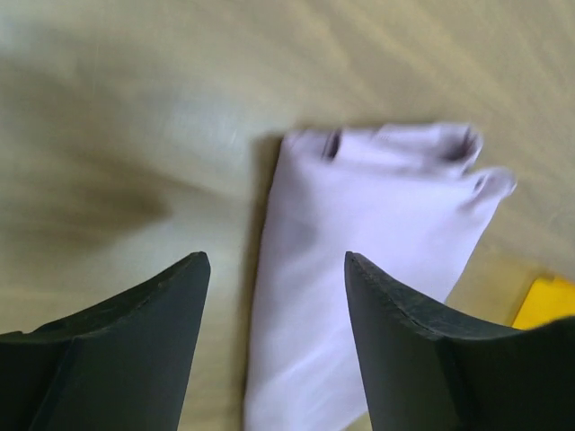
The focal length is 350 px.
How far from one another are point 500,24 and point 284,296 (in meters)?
0.25

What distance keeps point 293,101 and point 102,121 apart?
0.300 ft

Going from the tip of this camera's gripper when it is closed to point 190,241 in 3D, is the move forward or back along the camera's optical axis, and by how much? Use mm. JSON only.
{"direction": "forward", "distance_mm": 29}

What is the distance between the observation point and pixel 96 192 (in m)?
0.15

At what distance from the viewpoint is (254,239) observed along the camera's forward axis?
19.9 cm

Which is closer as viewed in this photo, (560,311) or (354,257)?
(354,257)

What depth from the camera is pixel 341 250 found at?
0.641ft

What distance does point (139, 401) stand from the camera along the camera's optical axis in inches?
3.27

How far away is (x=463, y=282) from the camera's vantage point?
352 millimetres

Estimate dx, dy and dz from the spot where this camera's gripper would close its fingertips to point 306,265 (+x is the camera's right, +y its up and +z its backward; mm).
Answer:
(15, -8, -42)

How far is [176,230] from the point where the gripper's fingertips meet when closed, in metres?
0.06

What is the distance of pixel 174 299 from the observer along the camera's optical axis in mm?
108

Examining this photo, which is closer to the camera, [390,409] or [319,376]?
[390,409]

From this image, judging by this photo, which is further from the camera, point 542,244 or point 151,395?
point 542,244

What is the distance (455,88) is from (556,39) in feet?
0.44

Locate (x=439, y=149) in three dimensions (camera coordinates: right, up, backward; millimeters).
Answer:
(102, 49, -239)

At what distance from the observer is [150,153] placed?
6.10 inches

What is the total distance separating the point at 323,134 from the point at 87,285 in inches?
5.45

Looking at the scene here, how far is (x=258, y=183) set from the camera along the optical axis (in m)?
0.19

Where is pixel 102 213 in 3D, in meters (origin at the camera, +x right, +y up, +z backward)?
(-0.081, 0.003, -0.152)

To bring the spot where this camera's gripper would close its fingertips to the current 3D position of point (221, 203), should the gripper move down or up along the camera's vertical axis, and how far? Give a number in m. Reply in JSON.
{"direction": "up", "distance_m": 0.025}

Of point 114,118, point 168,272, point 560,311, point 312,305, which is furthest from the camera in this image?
point 560,311

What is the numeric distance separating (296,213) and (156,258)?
7.3 cm

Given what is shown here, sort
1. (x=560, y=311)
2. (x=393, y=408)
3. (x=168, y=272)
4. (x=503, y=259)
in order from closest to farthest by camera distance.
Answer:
1. (x=393, y=408)
2. (x=168, y=272)
3. (x=503, y=259)
4. (x=560, y=311)

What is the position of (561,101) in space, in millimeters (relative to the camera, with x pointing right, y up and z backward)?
(265, 117, -340)

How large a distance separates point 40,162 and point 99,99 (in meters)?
0.03

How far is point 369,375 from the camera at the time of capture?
0.359ft
